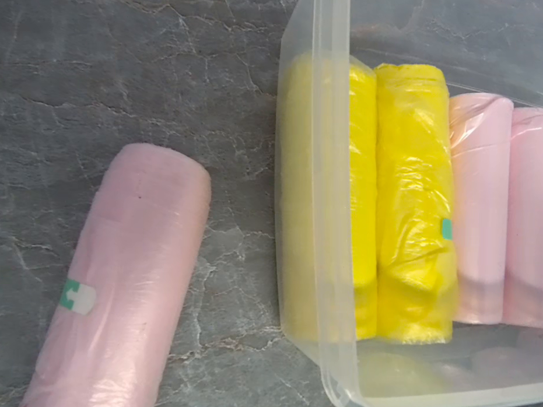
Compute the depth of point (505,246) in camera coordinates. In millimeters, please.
228 mm
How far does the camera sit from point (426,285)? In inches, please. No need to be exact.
8 in
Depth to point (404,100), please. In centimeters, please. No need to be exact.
21 cm
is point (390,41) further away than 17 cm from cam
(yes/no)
yes
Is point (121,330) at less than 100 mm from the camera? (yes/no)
no
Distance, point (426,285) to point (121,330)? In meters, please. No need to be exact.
0.14 m
